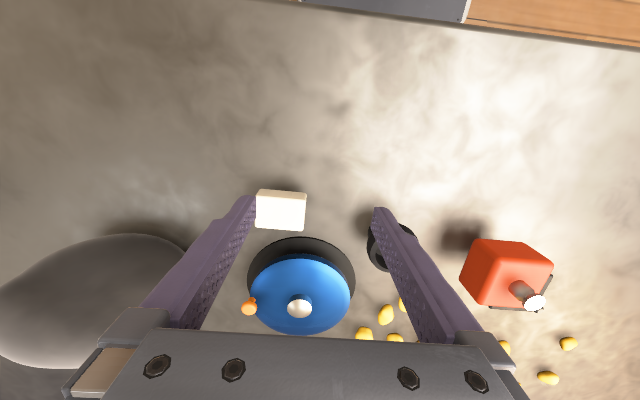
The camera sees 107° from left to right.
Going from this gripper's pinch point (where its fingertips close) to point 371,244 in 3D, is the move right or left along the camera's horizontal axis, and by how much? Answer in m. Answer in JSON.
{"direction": "right", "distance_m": 0.078}

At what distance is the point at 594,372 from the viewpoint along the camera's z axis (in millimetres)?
551

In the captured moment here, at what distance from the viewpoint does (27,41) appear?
0.29 m

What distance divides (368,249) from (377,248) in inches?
1.26

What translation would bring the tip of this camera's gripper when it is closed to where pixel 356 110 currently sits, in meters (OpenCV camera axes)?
(0.054, -0.132, 0.162)

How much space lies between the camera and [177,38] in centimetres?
29.5

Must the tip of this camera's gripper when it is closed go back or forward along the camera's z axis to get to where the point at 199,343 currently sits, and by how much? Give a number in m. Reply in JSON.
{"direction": "back", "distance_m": 0.114}

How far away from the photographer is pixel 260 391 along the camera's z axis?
4.6 cm

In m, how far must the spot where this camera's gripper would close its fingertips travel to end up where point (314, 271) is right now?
0.23

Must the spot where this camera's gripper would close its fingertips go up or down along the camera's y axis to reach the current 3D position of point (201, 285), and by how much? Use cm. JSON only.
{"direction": "down", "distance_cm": 2.2}

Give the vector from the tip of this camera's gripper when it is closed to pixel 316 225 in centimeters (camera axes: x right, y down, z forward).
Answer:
(-0.2, 3.4, 22.9)

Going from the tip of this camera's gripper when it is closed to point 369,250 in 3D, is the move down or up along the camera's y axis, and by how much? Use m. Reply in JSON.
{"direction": "down", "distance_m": 0.065}

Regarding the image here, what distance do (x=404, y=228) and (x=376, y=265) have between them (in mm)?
69

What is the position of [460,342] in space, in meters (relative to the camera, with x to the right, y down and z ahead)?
(0.043, 0.043, 0.073)

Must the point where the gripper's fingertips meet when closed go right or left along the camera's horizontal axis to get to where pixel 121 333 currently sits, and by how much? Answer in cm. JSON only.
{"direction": "left", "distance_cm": 4.7}

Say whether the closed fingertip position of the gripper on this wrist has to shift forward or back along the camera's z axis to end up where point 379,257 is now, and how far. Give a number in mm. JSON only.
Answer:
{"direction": "forward", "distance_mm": 211}

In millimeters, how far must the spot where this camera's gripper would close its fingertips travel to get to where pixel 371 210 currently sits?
236

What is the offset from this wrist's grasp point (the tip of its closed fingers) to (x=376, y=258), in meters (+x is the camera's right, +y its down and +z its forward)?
(0.089, 0.081, 0.196)

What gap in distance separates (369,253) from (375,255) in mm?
28

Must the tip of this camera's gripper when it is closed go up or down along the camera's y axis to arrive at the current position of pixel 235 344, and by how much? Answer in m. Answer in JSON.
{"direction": "down", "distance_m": 0.024}
